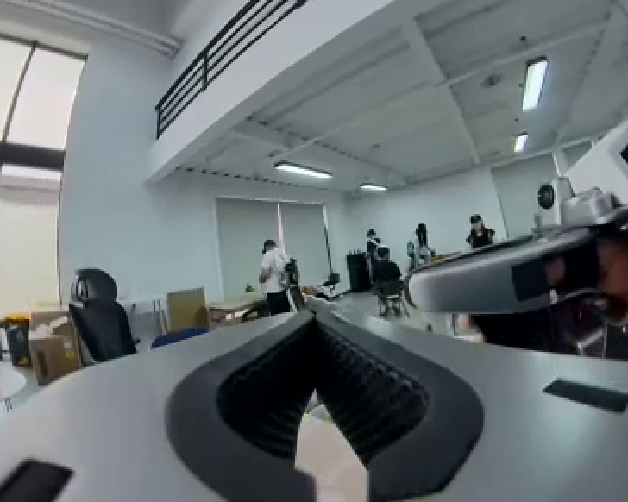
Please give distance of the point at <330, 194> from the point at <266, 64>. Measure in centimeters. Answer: 463.9 centimeters
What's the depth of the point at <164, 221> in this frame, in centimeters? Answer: 344.1 centimeters
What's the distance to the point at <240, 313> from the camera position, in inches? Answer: 145.7 inches
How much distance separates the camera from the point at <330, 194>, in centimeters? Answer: 608.9 centimeters
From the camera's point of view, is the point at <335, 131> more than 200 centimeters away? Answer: Yes
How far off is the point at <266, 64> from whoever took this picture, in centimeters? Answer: 150.9 centimeters
